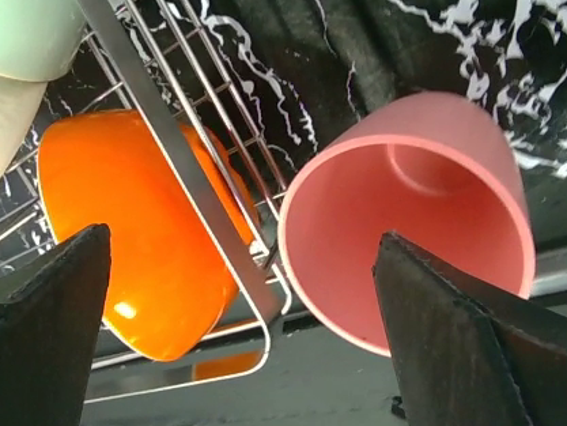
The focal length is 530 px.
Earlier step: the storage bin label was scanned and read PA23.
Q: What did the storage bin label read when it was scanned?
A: PA23
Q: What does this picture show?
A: Two dark gripper fingers reach over a pink cup that sits beside a metal wire rack holding a shiny orange dish, on a black surface with white veins.
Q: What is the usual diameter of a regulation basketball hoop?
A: 18 inches, about 46 cm
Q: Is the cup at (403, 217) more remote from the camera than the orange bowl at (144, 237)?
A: Yes.
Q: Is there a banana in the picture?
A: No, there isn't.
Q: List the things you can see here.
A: A pink cup, a shiny orange dish, a metal wire rack, pale green and cream items, a dark veined surface and two gripper fingers.
